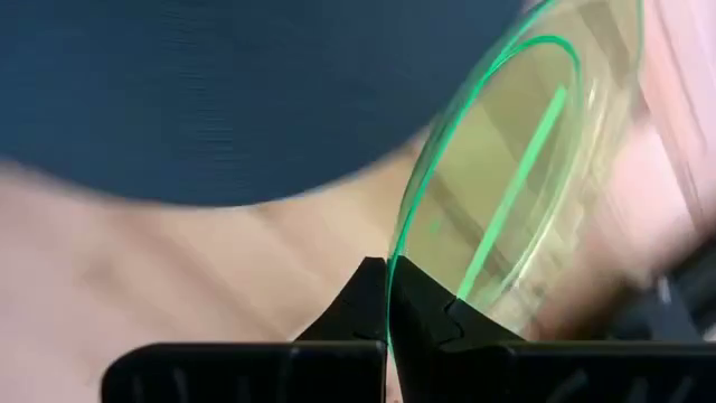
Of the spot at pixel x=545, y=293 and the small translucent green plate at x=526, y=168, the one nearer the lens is the small translucent green plate at x=526, y=168.
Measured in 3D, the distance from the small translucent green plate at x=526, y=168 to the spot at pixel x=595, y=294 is 12.9 centimeters.
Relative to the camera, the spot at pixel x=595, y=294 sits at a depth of 27.8 centimeters.
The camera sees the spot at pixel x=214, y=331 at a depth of 22.0 centimeters.
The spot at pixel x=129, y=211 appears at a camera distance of 18.8 centimeters.
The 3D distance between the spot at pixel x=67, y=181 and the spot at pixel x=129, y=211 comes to 3.0 centimeters.
